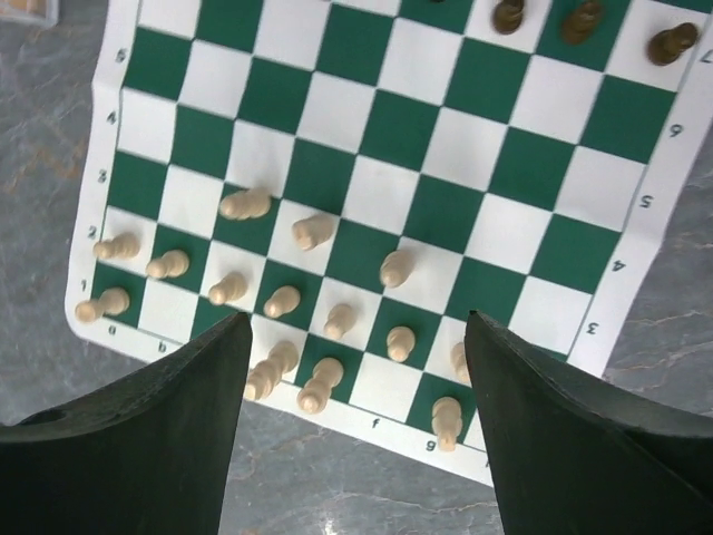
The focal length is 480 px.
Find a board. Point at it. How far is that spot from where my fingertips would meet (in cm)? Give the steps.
Where the fingertips would meet: at (356, 325), depth ≈ 14.9 cm
Board: at (488, 151), depth ≈ 25.8 cm
Forward = object depth - fingertip depth = 25.8 - 14.9 = 10.9 cm
Right of the fingertips ≈ 6.9 cm
Down from the fingertips ≈ -8.1 cm
Distance = sqrt(forward^2 + right^2 + down^2) = sqrt(10.9^2 + 6.9^2 + (-8.1)^2) = 15.2 cm
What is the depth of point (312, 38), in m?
0.262
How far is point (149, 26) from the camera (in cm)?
27.7
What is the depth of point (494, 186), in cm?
26.1
